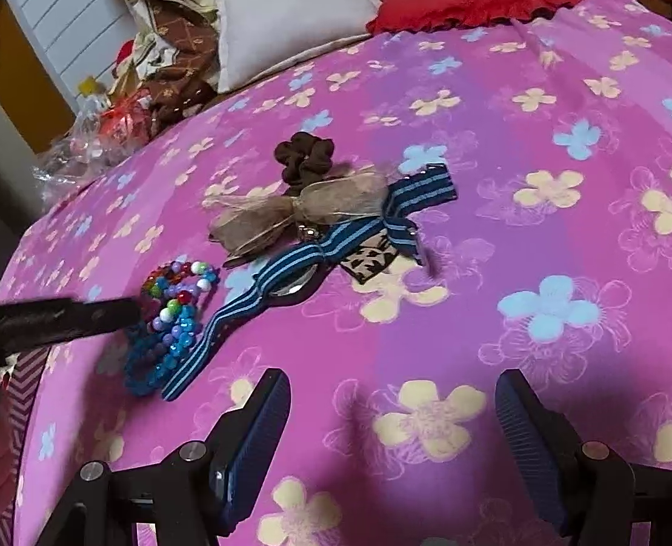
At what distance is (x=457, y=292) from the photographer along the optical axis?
17.5cm

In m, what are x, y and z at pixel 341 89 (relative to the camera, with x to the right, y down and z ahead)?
(0.001, -0.219, 0.409)

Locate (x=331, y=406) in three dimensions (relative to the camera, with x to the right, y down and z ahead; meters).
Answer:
(-0.003, 0.062, 0.166)

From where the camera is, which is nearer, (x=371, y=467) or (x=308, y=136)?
(x=371, y=467)

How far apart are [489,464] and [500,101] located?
0.908ft

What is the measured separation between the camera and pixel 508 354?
14.4 cm

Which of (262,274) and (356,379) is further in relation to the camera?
(262,274)

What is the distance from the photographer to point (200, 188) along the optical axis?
0.387 meters

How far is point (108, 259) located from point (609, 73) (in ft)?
1.866

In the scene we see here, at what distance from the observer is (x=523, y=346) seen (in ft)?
0.470

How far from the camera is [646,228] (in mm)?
144

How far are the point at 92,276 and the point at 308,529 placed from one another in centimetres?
40.2

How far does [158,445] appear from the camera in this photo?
0.192m

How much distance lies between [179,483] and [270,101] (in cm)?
51.5

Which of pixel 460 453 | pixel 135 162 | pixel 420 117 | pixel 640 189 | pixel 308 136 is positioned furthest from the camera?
pixel 135 162

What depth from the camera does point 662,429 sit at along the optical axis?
0.092 metres

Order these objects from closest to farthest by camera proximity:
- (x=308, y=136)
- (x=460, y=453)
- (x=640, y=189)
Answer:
(x=460, y=453) → (x=640, y=189) → (x=308, y=136)

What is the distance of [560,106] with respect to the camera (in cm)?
23.5

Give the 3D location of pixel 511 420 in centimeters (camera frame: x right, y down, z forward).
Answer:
(5.0, 4.4, 9.5)

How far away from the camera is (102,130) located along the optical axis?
0.841m

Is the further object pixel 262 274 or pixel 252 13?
pixel 252 13

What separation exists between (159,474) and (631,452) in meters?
0.153

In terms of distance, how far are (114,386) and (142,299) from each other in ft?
0.237
